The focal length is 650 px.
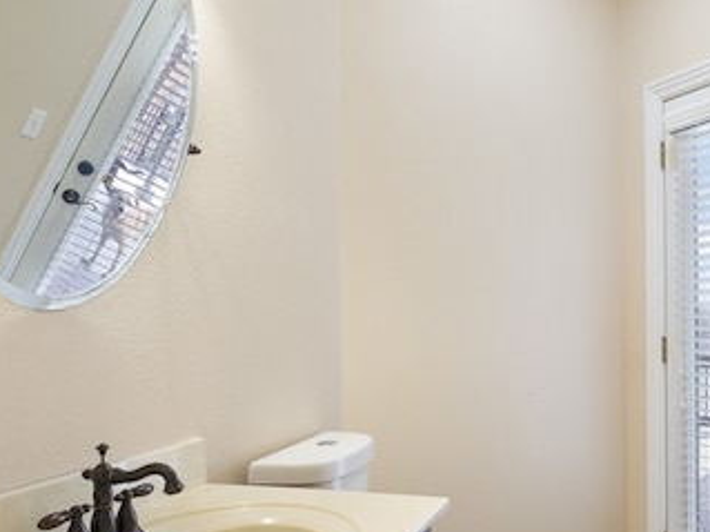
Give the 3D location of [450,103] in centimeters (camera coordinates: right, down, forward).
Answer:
(35, -58, 232)

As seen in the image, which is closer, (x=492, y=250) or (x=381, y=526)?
(x=381, y=526)

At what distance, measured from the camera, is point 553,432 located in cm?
240

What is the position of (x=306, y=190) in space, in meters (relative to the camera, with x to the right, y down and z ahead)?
(-0.13, -0.21, 1.92)

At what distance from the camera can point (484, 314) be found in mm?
2317

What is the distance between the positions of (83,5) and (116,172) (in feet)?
0.94

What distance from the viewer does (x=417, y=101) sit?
227cm

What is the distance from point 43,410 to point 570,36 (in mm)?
2283

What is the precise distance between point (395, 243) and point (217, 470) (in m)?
0.96

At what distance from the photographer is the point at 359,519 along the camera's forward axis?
1.13 meters

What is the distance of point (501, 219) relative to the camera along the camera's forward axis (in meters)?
2.37

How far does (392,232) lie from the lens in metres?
2.20

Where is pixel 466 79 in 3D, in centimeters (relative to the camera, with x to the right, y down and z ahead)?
(42, -68, 235)

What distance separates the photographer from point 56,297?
1.19 metres

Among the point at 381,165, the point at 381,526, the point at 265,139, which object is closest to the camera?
the point at 381,526

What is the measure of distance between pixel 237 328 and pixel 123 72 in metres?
0.61

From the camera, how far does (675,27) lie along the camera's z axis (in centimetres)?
237

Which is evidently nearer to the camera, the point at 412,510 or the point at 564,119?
the point at 412,510

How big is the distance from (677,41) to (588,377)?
1.37 m

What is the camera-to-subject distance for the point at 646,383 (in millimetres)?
2417

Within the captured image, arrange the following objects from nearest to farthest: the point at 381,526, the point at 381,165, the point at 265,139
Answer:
the point at 381,526 → the point at 265,139 → the point at 381,165

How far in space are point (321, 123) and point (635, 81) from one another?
1400 millimetres

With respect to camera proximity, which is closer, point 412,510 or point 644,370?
point 412,510
